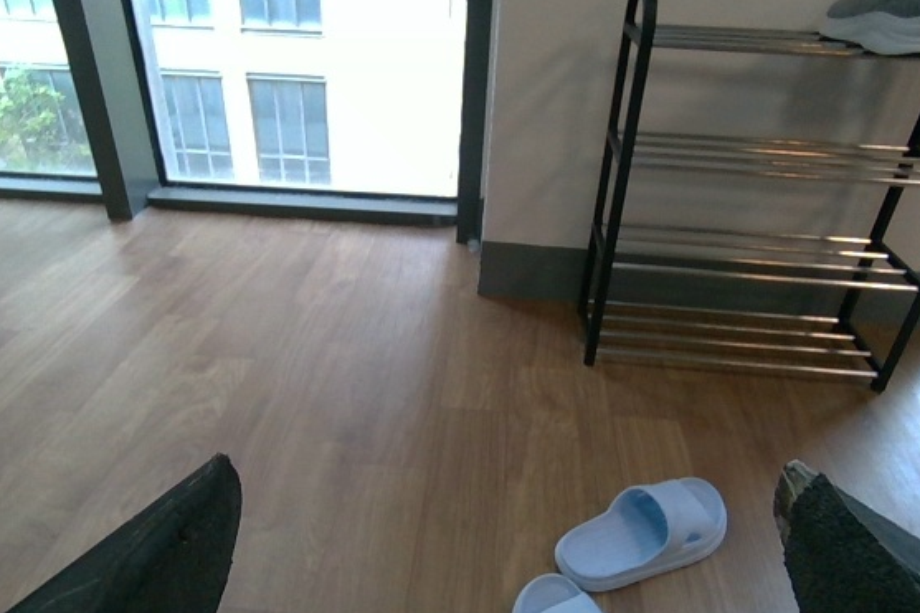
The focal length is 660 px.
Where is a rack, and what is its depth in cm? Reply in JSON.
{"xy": [841, 268], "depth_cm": 114.9}
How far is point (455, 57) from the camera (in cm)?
154.1
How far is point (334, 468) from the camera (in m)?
0.816
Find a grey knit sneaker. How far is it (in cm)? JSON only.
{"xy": [910, 7], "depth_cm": 75.8}
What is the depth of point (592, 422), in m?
0.900
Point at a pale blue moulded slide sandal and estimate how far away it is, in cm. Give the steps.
Location: (661, 527)
Endpoints: (626, 490), (653, 573)
Span in the image = √((653 − 626)² + (573 − 490)²) = 87 px
Real span ≈ 9.3 cm
Distance = focal length × real span / span in the image = 660 × 9.3 / 87 = 70.6 cm
